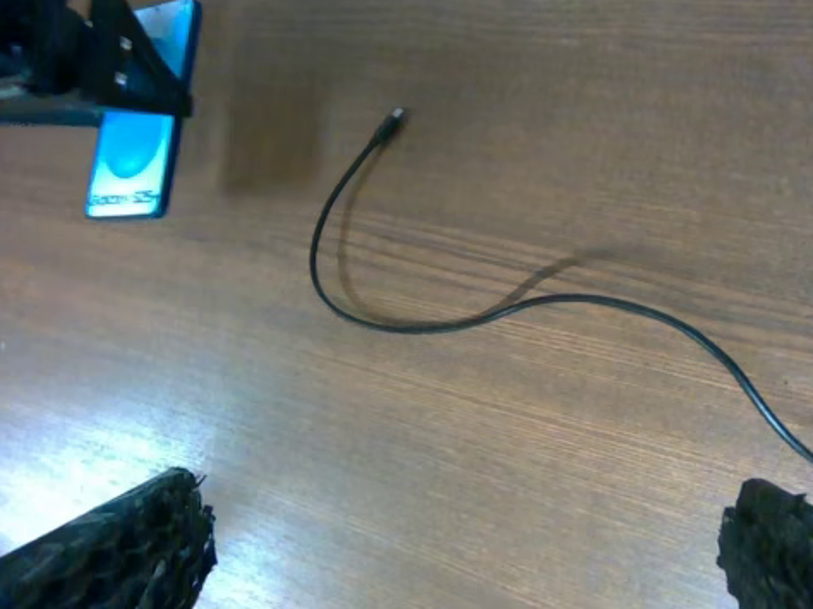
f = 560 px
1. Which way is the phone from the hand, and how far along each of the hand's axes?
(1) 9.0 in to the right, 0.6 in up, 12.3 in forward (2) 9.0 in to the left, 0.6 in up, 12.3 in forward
2
